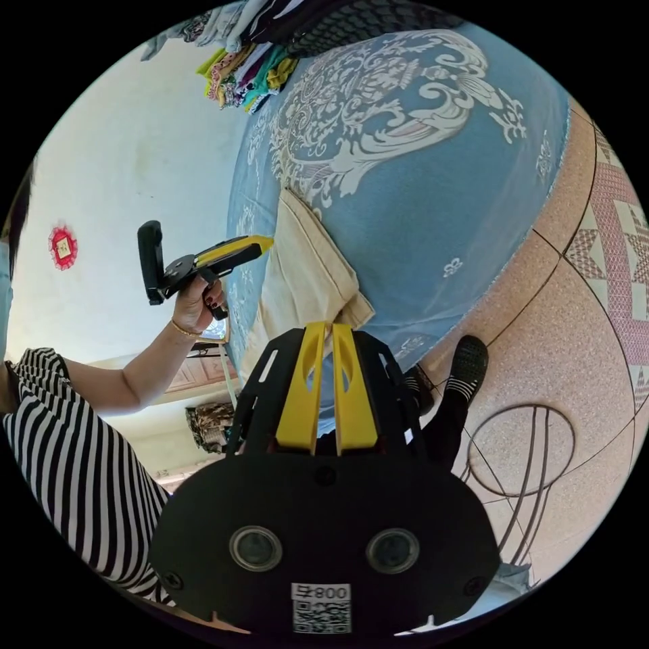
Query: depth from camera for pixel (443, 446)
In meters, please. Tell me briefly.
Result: Measured from the camera, pixel (443, 446) is 0.43 meters away.
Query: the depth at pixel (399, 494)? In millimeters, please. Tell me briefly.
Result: The estimated depth of pixel (399, 494) from the camera is 39 millimeters.
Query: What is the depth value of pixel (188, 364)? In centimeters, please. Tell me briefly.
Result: In camera coordinates, pixel (188, 364) has a depth of 153 centimeters.
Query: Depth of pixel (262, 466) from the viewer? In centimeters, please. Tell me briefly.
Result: Relative to the camera, pixel (262, 466) sits at a depth of 5 centimeters.
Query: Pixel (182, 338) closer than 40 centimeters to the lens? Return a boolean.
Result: true
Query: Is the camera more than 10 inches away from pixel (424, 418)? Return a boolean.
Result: true
